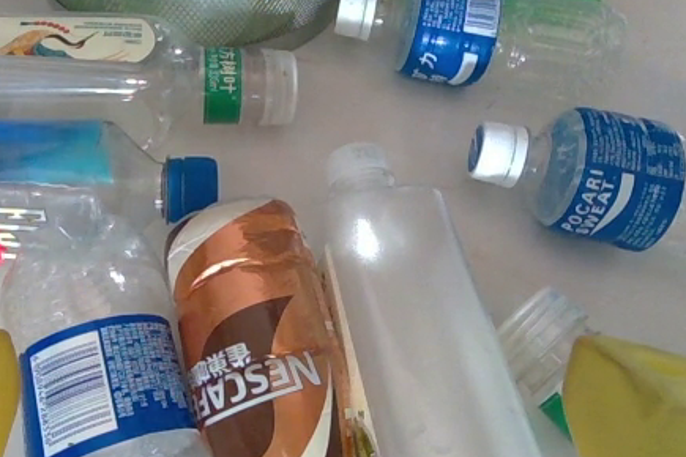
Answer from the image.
Suppose a caption reads 'the blue-labelled bottle at (448, 29) appears on the right side of the brown Nescafe bottle at (265, 372)'. Is the caption in error?
=> no
After mirroring the image left-to-right, is the blue-labelled bottle at (448, 29) on the right or left side?
=> left
Suppose both were swapped for identical balls at the same spots. Which ball would appear tinier, the brown Nescafe bottle at (265, 372) or the blue-labelled bottle at (448, 29)?
=> the blue-labelled bottle
